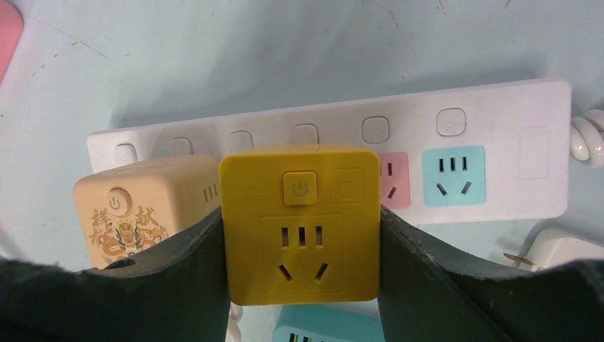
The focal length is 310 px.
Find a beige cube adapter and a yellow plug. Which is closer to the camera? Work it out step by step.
Beige cube adapter: pixel (143, 199), depth ≈ 14.4 cm
Yellow plug: pixel (300, 189), depth ≈ 10.9 cm
Comparison: 10.9 < 14.4
Answer: yellow plug
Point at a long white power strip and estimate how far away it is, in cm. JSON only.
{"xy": [469, 142], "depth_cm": 17.2}
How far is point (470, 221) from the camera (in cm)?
18.0
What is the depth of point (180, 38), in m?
0.218
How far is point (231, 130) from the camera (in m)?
0.194
